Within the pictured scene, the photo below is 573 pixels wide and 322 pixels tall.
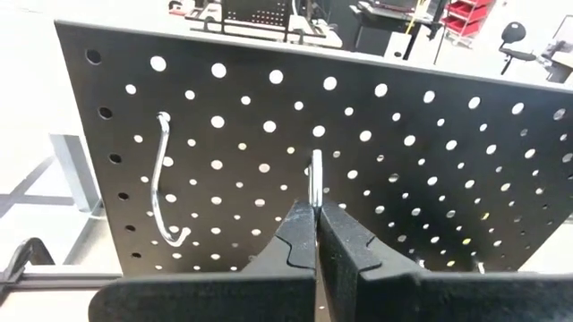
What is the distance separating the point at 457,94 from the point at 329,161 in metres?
0.07

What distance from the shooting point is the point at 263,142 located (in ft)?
0.48

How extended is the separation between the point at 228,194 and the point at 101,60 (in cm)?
8.7

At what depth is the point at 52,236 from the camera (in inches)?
50.64

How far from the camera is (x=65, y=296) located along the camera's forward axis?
0.43m

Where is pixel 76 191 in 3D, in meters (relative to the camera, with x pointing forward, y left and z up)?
(1.335, 0.988, -0.129)

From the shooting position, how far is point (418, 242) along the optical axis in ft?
0.67

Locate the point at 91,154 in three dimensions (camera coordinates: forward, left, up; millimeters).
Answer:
(141, 97, 5)

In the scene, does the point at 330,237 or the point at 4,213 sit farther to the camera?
the point at 4,213

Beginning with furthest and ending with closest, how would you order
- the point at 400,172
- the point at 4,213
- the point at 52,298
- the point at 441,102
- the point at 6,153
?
1. the point at 6,153
2. the point at 4,213
3. the point at 52,298
4. the point at 400,172
5. the point at 441,102

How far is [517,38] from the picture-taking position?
3.47 metres

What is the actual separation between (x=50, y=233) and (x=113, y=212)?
1.52 m

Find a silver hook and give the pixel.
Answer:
(315, 179)

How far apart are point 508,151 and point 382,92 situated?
0.291 feet

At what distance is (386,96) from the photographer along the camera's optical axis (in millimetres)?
137

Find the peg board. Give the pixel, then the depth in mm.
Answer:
(430, 170), 166 mm

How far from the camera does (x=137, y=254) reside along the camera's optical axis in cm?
18.9

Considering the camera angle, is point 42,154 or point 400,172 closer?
point 400,172

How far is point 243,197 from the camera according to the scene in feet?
0.55
